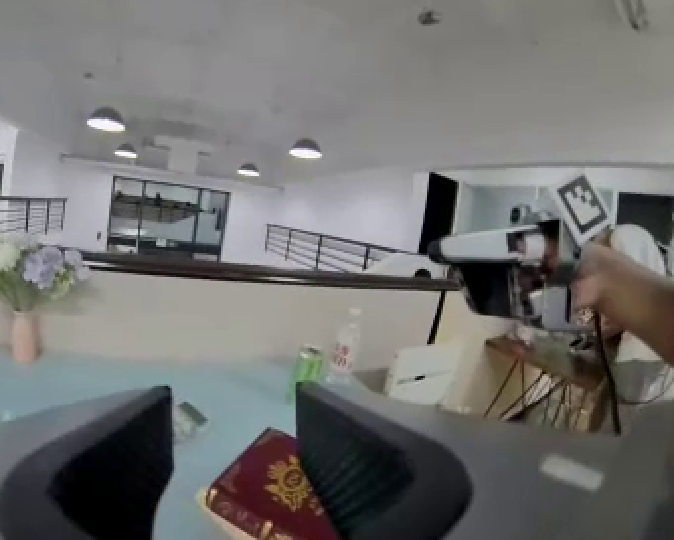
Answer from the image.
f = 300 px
- Say the depth of the spot at pixel (62, 311). (Unit: cm)
- about 51 centimetres
- Find the distance between the spot at pixel (64, 175) and the camera. (Unit: cm)
- about 439 centimetres
- Check whether the distance from the camera to the spot at pixel (427, 135) is below 200 centimetres. (yes/no)
- no
- How much distance separates the camera from the spot at pixel (48, 277)? (Unit: cm)
- about 41 centimetres
